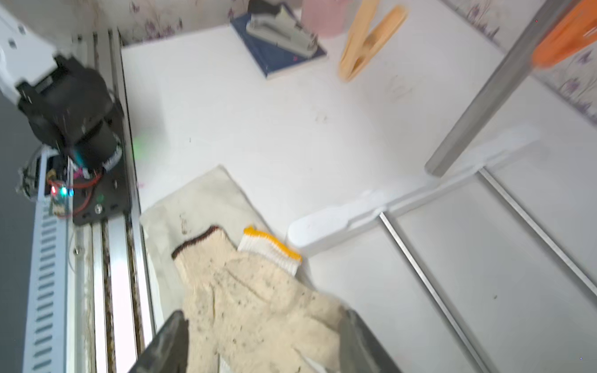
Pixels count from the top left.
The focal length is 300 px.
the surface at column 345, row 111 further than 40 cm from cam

Yes.

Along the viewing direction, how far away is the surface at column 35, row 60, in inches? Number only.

10

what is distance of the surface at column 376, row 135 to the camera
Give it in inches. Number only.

19

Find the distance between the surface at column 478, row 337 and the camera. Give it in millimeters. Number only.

366

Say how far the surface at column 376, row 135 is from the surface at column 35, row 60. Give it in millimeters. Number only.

451

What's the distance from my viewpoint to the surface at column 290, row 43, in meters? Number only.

0.55

